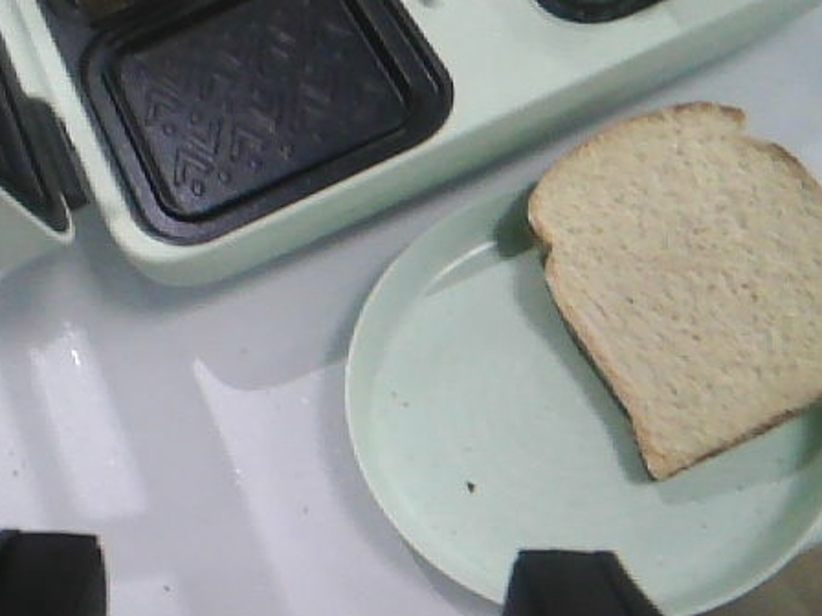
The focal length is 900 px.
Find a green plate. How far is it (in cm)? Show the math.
Pixel: (496, 448)
Opposite edges: (365, 305), (774, 568)
Size in the image = √((774 - 365)² + (568 - 305)²) = 486 px
Real size ≈ 17.8 cm
Distance from the camera = focal length · real size / size in the image = 900 · 17.8 / 486 = 33.0 cm
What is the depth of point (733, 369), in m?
0.339
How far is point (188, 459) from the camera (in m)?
0.377
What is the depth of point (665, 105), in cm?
41.0
